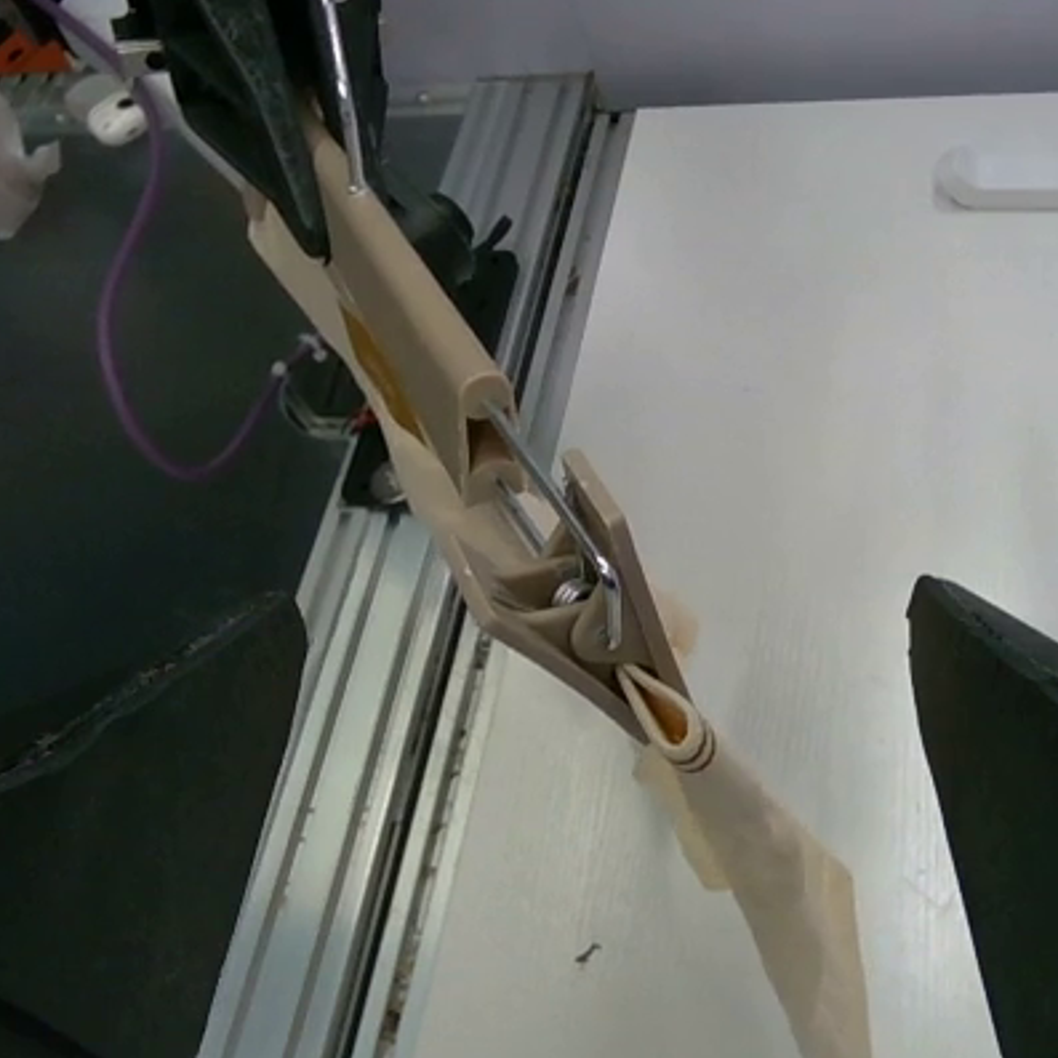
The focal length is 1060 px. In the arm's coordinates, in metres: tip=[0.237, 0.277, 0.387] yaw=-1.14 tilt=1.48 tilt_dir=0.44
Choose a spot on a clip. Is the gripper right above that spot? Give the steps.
Clip: at (603, 600)
Where the gripper would land: (616, 647)
Offset right in the picture ≈ -0.002 m
Offset up in the picture ≈ 0.005 m
Picture right, in the arm's axes = (cos(yaw), sin(yaw)) = (cos(-1.14), sin(-1.14)) = (0.418, -0.909)
Picture up, in the arm's axes = (-sin(yaw), cos(yaw)) = (0.909, 0.418)
Move = offset right * picture right + offset up * picture up = -0.002 * (0.418, -0.909) + 0.005 * (0.909, 0.418) = (0.004, 0.004) m
Target = tip + move = (0.237, 0.277) + (0.004, 0.004) = (0.241, 0.281) m
Distance to move = sqrt(0.004^2 + 0.004^2) = 0.006 m
Lined up (within 0.02 m)? 0.006 < 0.02, so yes
